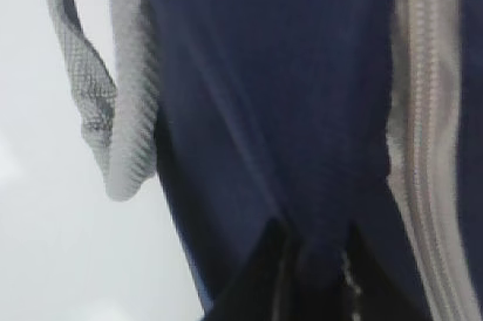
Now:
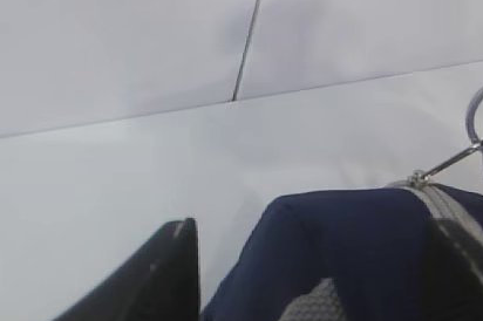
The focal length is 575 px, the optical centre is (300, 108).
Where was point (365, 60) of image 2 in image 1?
out of view
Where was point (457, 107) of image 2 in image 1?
out of view
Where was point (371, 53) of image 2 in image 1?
out of view
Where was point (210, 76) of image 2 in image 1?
out of view
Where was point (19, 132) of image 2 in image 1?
out of view
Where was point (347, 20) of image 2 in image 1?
out of view
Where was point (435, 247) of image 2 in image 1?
on the gripper
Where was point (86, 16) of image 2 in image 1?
out of view
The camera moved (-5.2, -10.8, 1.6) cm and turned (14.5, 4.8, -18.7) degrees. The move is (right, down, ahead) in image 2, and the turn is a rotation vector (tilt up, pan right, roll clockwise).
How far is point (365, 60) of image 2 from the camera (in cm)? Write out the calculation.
Match in image 1: out of view, so can't triangulate
Estimated depth ≈ 48.9 cm
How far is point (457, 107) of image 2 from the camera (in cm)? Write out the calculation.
Match in image 1: out of view, so can't triangulate
Estimated depth ≈ 51.2 cm
